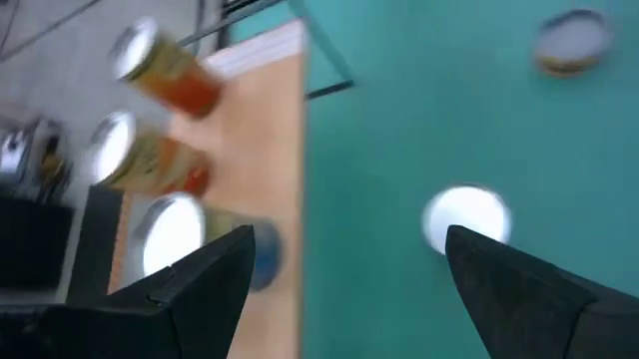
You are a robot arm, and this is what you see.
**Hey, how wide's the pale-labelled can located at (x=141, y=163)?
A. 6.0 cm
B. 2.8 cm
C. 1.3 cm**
A

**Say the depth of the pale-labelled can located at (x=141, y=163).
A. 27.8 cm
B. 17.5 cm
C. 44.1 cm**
A

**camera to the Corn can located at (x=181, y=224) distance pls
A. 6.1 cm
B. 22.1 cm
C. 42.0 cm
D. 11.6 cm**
B

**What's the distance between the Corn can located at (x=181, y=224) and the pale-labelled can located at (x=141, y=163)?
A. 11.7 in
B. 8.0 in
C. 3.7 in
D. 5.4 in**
C

